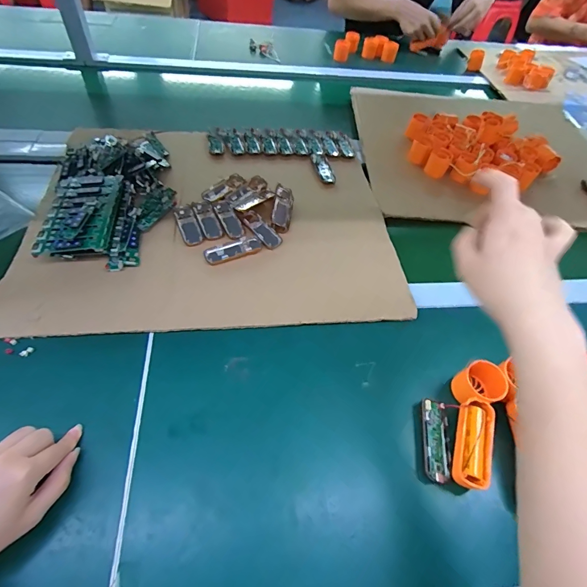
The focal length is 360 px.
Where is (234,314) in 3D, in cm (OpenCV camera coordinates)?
(-7.6, 2.6, 45.6)

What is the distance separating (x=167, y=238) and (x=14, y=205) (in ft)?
0.786

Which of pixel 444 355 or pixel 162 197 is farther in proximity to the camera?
pixel 162 197

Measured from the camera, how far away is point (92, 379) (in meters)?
0.390

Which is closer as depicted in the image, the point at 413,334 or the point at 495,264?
the point at 495,264

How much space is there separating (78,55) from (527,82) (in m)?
1.124

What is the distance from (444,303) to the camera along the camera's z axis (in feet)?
1.633

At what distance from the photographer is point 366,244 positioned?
544mm

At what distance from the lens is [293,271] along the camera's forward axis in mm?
494

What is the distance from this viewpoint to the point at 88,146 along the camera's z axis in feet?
1.894

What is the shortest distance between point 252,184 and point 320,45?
842 millimetres

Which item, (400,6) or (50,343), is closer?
(50,343)

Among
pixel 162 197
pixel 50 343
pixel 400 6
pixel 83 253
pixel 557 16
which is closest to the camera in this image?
pixel 50 343

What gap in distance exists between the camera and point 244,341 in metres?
0.442

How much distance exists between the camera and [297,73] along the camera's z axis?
95.8 centimetres

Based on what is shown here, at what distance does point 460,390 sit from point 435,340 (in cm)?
6.8

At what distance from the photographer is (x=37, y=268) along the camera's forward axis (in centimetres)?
45.7

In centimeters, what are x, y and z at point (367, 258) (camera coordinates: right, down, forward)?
(11.0, -5.3, 52.8)

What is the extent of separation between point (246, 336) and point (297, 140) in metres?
0.430

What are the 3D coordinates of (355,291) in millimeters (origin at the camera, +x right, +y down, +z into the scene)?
(84, -3, 484)

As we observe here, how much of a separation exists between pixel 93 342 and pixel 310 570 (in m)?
0.348

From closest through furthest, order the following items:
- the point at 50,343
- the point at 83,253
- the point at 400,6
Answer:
the point at 50,343 < the point at 83,253 < the point at 400,6

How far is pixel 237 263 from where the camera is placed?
49.9 centimetres
